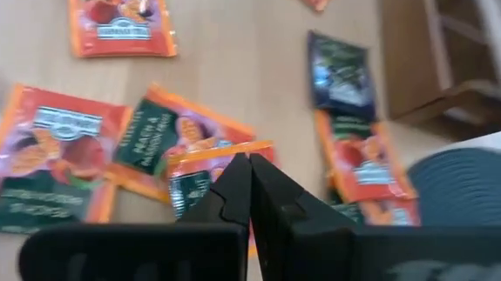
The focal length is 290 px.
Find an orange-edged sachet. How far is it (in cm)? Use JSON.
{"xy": [118, 11], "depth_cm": 19.1}
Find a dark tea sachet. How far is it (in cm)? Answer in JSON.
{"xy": [339, 69], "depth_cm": 24.1}
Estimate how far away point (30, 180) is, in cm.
13.9
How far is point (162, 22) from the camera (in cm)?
20.2
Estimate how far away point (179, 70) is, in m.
0.196
